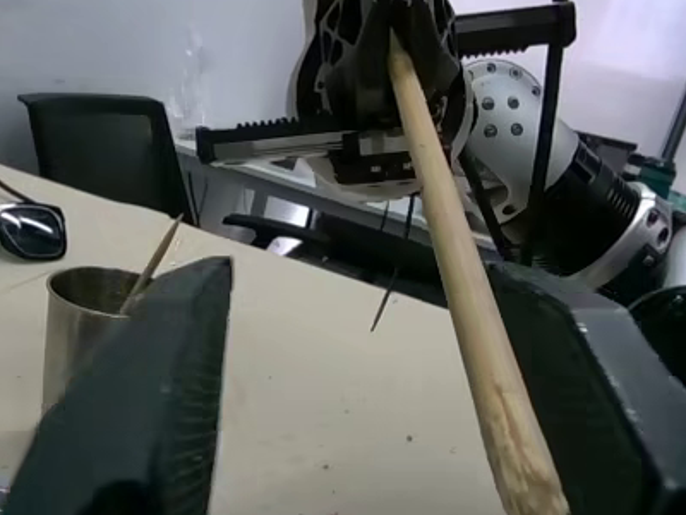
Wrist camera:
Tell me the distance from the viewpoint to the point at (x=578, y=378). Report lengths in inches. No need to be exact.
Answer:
3 inches
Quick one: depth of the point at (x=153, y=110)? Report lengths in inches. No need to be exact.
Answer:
47 inches
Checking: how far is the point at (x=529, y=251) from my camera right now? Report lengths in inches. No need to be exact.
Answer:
13 inches
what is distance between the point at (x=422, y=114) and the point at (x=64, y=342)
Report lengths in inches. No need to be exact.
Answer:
10 inches
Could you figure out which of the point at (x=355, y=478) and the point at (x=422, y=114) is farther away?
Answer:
the point at (x=355, y=478)
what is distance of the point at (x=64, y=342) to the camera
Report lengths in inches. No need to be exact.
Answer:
13 inches
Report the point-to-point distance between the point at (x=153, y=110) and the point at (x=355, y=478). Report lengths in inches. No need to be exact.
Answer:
37 inches
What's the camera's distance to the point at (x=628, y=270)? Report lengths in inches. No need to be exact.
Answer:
13 inches
